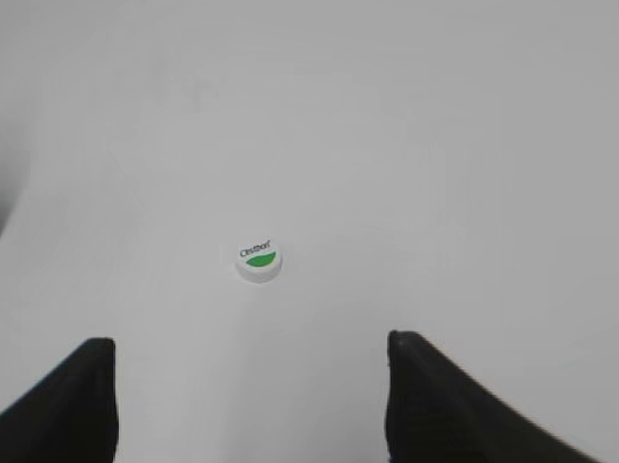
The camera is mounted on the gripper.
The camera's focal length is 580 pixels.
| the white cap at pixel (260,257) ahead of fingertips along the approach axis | 24.5 cm. |
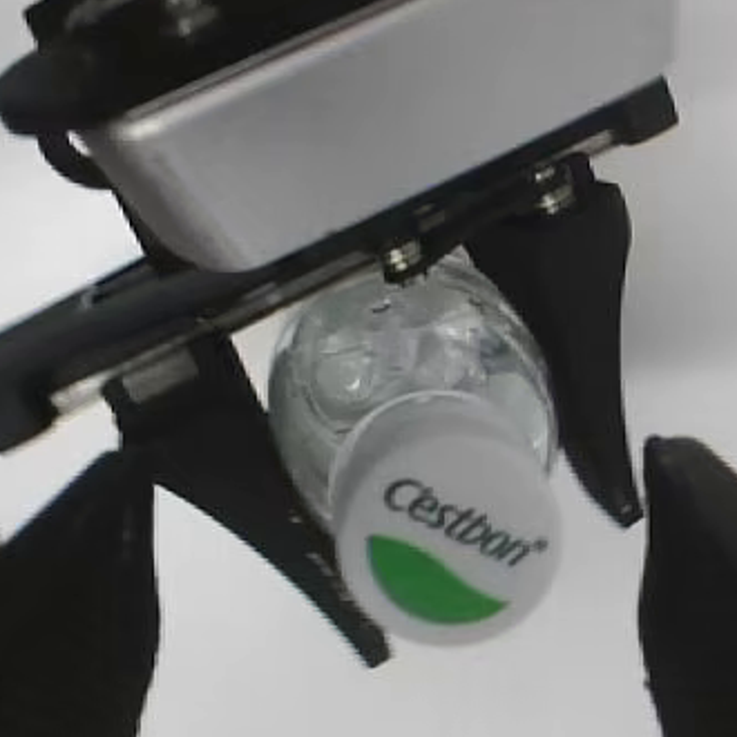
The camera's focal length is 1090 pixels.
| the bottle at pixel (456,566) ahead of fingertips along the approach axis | 2.1 cm. |
